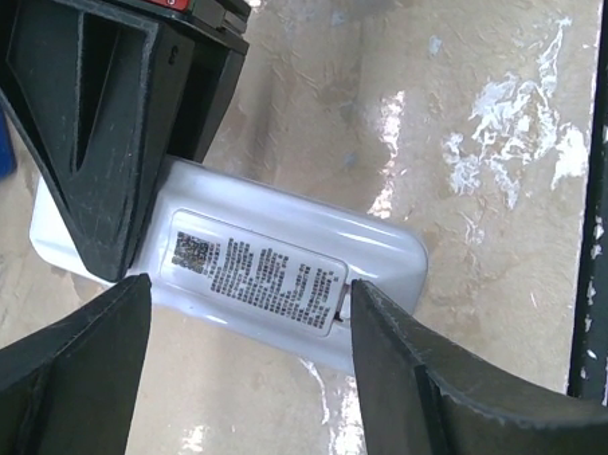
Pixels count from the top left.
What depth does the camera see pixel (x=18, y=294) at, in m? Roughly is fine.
0.34 metres.
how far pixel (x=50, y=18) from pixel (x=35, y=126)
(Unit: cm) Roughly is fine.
3 centimetres.
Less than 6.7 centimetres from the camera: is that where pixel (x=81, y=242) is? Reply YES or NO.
NO.
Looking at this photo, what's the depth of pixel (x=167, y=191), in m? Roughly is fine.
0.16 metres.
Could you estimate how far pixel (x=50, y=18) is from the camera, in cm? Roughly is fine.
15 centimetres.
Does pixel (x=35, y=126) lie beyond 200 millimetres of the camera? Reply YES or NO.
NO.
